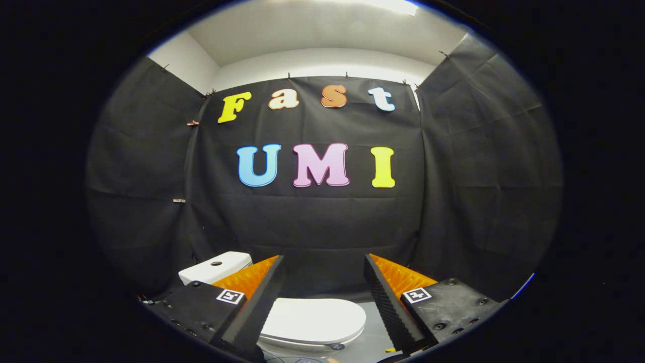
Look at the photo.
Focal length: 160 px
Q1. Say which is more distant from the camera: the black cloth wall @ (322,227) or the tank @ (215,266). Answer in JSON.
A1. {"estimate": "black cloth wall"}

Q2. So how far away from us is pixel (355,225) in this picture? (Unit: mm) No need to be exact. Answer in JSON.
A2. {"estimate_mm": 990}

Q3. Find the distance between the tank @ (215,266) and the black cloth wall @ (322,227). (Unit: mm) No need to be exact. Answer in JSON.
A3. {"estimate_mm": 672}

